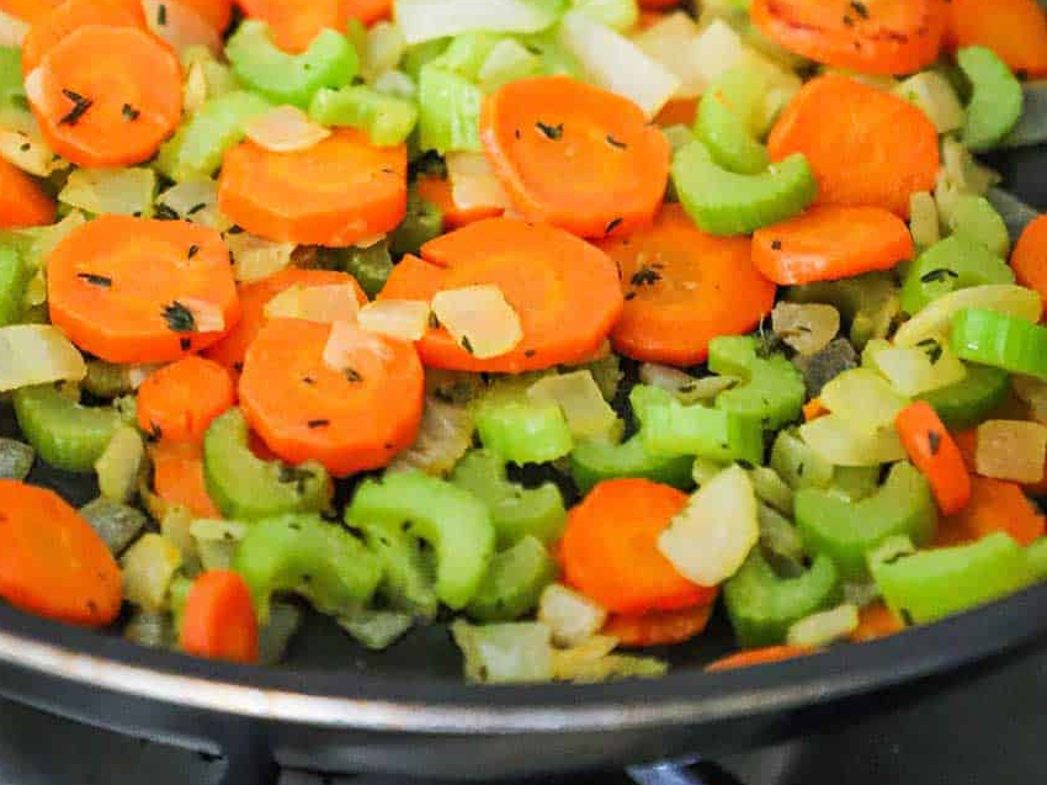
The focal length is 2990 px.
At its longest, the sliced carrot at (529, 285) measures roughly 0.034 m.
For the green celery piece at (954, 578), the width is 0.008 m.
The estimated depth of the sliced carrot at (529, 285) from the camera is 0.436 m.
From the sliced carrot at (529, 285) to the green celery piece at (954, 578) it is 0.079 m.
